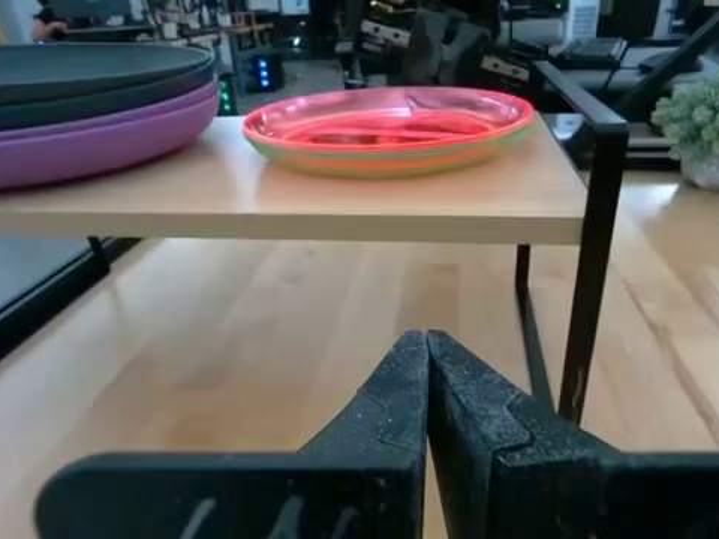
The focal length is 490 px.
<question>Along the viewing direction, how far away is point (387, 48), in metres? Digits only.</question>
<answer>0.480</answer>
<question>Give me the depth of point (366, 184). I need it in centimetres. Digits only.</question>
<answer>21.3</answer>
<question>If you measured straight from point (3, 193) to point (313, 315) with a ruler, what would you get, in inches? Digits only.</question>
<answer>8.4</answer>
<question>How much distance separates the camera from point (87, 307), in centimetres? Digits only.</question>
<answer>42.6</answer>
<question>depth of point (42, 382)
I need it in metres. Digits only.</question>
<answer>0.340</answer>
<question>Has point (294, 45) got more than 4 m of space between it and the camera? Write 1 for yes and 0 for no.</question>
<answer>1</answer>
